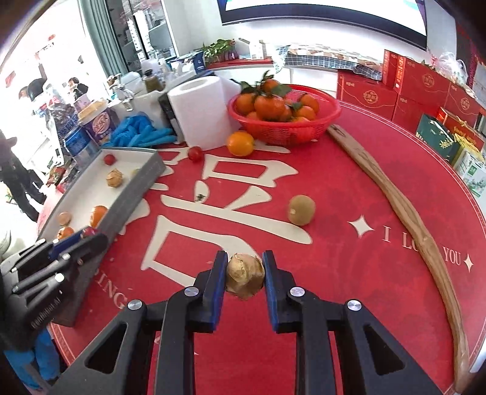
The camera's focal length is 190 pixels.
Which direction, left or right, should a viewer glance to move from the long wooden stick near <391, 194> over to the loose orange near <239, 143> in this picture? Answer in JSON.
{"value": "left"}
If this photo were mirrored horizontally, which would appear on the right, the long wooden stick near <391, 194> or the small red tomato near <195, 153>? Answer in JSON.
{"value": "the small red tomato"}
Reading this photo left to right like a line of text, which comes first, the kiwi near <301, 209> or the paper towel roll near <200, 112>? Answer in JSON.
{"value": "the paper towel roll"}
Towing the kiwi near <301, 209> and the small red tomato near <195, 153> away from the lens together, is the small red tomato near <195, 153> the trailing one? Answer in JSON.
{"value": "no"}
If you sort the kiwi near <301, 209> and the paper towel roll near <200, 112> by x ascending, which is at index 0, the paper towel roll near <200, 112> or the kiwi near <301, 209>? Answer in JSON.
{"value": "the paper towel roll"}
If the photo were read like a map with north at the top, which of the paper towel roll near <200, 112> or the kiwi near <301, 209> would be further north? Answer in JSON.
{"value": "the paper towel roll"}
